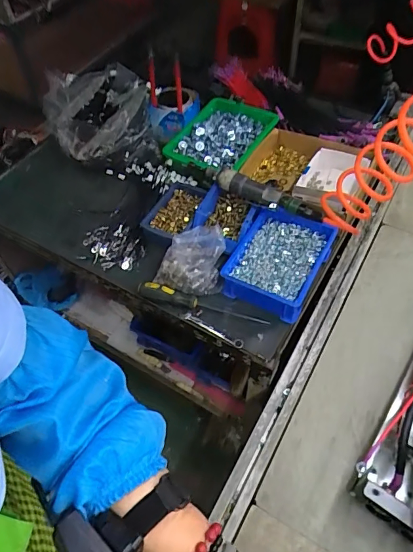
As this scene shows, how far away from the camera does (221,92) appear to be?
3.725ft

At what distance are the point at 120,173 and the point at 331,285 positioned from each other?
0.53m

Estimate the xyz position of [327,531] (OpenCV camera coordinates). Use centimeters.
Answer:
(16.0, 33.7, 55.8)

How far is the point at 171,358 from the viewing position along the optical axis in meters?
1.13

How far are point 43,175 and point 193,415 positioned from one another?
2.787ft

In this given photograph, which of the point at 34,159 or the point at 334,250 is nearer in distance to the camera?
the point at 334,250

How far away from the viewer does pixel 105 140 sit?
0.94 m

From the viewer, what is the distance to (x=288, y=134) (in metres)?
0.94

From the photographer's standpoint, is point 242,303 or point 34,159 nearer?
point 242,303

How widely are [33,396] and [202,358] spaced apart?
0.78m

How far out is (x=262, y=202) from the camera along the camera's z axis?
0.78 m

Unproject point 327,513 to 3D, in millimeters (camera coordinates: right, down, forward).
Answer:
(163, 320, 569)

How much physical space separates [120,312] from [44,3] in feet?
5.36

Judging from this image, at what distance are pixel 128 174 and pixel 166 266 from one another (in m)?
0.31

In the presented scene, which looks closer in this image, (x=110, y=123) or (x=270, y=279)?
(x=270, y=279)

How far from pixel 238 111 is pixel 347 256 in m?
0.45

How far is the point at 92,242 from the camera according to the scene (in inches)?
33.70

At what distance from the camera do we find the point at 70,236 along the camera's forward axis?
885 millimetres

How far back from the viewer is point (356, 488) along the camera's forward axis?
57.7 centimetres

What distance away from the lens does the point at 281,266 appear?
29.89 inches

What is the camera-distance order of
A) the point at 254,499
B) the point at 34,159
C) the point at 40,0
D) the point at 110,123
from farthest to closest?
the point at 40,0
the point at 34,159
the point at 110,123
the point at 254,499

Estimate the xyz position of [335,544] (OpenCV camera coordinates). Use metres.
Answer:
(0.167, 0.348, 0.549)

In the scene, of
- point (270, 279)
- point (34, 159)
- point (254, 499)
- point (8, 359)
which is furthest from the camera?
point (34, 159)
